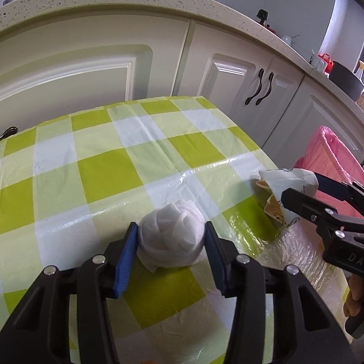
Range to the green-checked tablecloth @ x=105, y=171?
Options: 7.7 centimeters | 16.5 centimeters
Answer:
16.5 centimeters
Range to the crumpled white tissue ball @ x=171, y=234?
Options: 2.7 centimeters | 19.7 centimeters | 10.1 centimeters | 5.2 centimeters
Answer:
10.1 centimeters
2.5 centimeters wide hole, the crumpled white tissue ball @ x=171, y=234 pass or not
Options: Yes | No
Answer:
No
